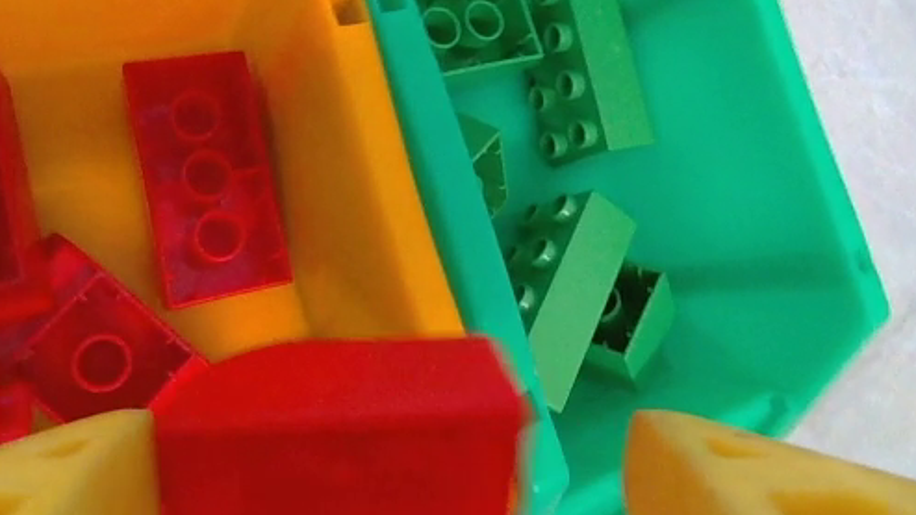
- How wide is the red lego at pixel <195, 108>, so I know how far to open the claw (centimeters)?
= 3.2
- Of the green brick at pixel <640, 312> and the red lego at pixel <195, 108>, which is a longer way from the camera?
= green brick
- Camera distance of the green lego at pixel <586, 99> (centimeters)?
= 22.8
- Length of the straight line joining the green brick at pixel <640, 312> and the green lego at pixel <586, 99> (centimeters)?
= 6.8
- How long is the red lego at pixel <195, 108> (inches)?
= 2.5
